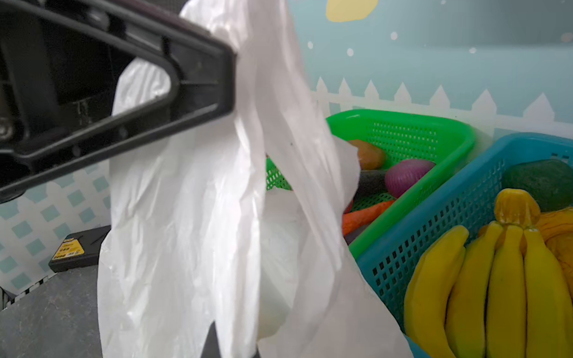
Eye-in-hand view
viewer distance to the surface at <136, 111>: 7.8 cm.
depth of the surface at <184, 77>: 7.4 cm.
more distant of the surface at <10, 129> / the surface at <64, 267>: The surface at <64, 267>.
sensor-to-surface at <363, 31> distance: 57.8 cm.
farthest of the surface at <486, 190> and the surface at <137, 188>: The surface at <486, 190>.
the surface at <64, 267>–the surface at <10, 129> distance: 67.2 cm.
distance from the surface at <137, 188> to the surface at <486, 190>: 47.8 cm.
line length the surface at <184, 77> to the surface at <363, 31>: 57.2 cm.
